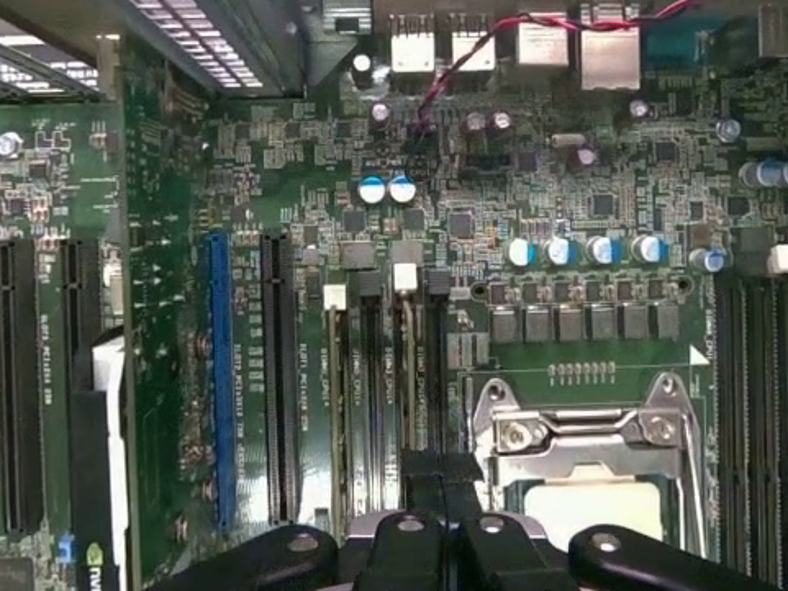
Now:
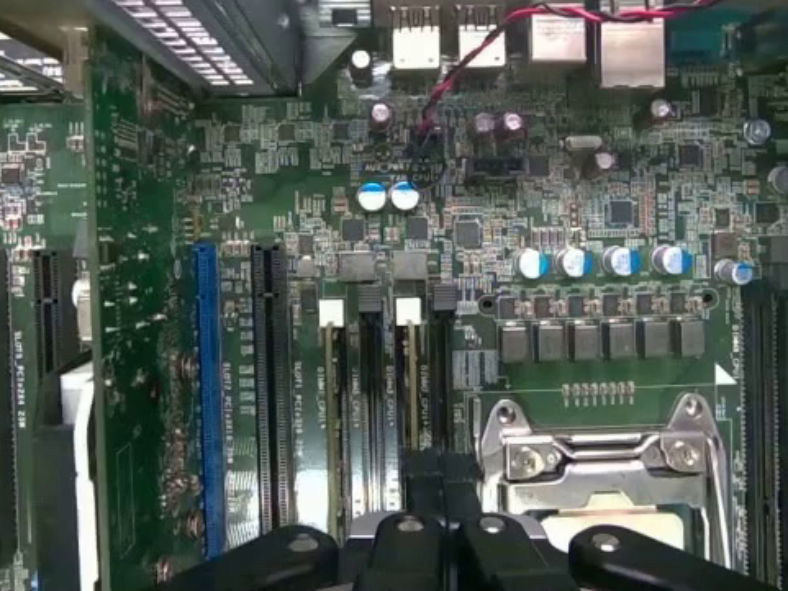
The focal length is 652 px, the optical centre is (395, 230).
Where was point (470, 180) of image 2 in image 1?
[463, 175]
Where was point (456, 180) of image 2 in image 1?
[450, 175]
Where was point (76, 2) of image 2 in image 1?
[112, 15]
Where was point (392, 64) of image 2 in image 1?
[390, 68]
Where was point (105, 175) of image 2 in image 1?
[134, 168]
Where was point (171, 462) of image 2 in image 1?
[189, 430]
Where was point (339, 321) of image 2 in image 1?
[342, 305]
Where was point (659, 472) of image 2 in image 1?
[637, 445]
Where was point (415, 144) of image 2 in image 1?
[411, 141]
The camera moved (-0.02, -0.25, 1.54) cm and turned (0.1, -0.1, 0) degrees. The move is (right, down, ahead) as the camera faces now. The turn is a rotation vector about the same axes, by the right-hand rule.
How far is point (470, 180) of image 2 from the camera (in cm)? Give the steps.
In image 1: (463, 175)
Lens distortion: small
Without the rotation = (463, 175) rotated by (-0.1, 0.1, 0) degrees = (464, 176)
Disparity in x = 464 − 470 = -6 px, too small to triangulate
Depth by eye ≈ 18.9 cm
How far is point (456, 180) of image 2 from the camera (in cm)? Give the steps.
In image 1: (450, 175)
Lens distortion: small
Without the rotation = (450, 175) rotated by (-0.1, 0.1, 0) degrees = (451, 176)
Disparity in x = 451 − 456 = -5 px, too small to triangulate
Depth by eye ≈ 19.1 cm
